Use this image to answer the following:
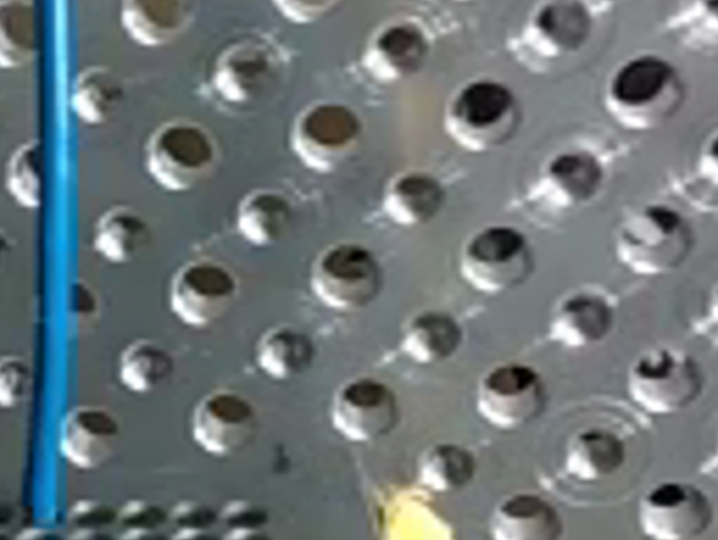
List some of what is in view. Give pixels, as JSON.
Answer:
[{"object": "blue cable", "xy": [47, 36]}]

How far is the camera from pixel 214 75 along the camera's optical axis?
22.6 cm

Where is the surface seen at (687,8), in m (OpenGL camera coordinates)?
(0.040, 0.033, -0.224)

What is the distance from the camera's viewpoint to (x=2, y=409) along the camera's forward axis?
0.789 feet

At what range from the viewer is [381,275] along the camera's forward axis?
235mm

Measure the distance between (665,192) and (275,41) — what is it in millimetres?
55

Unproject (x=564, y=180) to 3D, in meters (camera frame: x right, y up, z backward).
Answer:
(0.027, 0.012, -0.235)

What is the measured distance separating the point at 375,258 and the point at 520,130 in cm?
2.6

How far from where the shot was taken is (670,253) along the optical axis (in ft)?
0.77

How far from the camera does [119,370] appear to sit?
0.785ft

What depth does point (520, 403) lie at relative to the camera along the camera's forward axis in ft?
0.80

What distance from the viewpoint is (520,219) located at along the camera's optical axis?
233mm

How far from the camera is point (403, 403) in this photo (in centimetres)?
24.1

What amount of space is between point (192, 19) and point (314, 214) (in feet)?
0.10

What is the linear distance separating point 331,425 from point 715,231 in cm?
5.8
